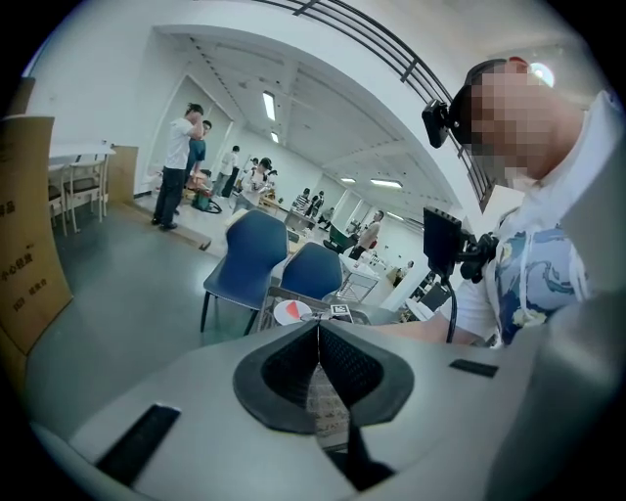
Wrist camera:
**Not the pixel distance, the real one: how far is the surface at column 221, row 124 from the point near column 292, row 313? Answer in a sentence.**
From the surface at column 221, row 124 to the point near column 292, row 313 it is 630 cm.

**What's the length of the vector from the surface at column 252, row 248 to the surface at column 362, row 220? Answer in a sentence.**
distance from the surface at column 252, row 248 to the surface at column 362, row 220 is roughly 532 cm

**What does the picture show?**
It shows a gripper's view of a busy indoor workspace with blue chairs, tables and several people.

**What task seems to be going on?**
Handling tabletop items with a gripper

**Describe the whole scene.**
A fisheye view looks past dark gripper jaws into a large, bright room with white walls and a grey-green floor. Two blue chairs stand near the middle, and a person with a blurred face and head-mounted gear is close by on the right. Several other people stand around tables in the background, and cardboard is visible on the left.

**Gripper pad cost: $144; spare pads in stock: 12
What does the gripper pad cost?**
$144

